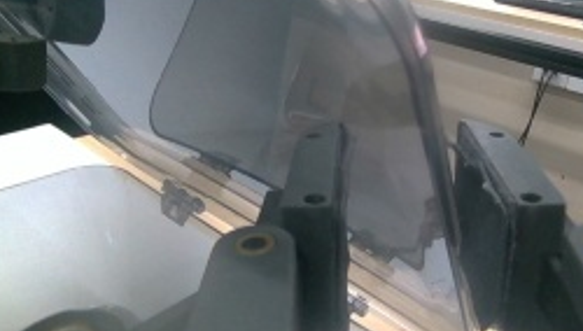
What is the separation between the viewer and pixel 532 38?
0.945 metres

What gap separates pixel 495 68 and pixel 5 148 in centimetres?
112.5

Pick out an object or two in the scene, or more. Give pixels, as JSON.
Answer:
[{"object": "hinged lid", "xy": [248, 52]}]

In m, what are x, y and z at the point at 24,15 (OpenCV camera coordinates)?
(-0.110, -0.063, 0.222)

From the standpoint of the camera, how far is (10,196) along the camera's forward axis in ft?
0.904

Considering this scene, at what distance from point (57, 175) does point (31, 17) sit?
0.317ft

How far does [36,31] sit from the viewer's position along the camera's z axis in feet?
0.743

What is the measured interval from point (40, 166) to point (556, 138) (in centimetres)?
115.9

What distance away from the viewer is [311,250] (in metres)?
0.077

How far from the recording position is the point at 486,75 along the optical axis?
129.2cm

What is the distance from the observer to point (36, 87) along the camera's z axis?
9.05 inches

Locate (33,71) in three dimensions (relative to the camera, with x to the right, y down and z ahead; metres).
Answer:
(-0.108, -0.040, 0.226)

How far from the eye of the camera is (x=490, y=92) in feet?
4.250

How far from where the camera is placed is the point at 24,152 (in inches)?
20.47
